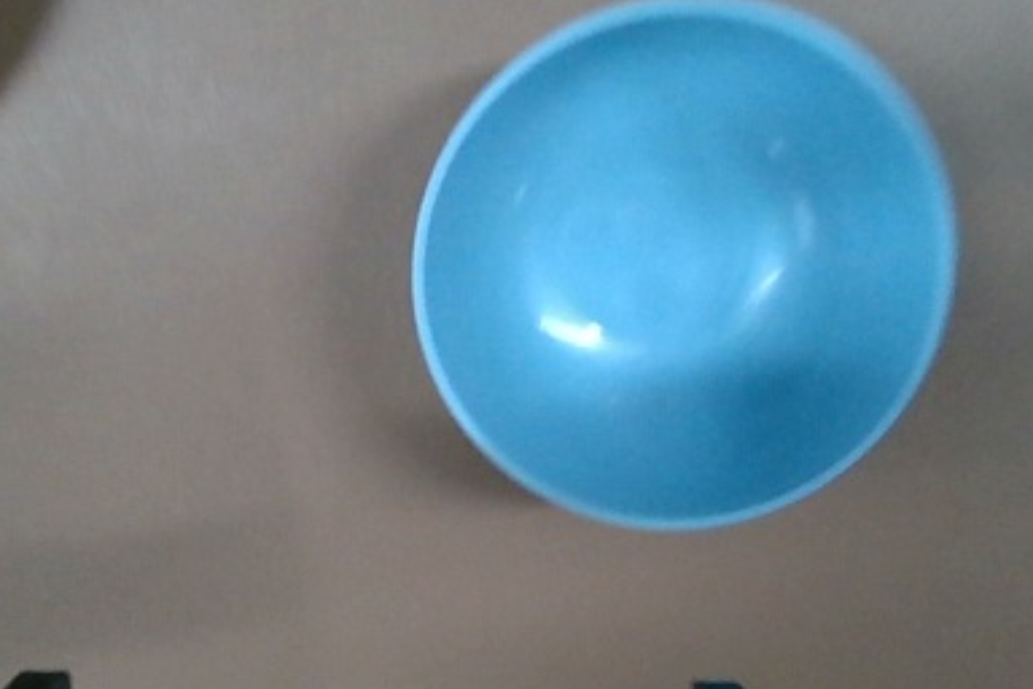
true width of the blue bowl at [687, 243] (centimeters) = 13.7
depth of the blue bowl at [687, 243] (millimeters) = 312
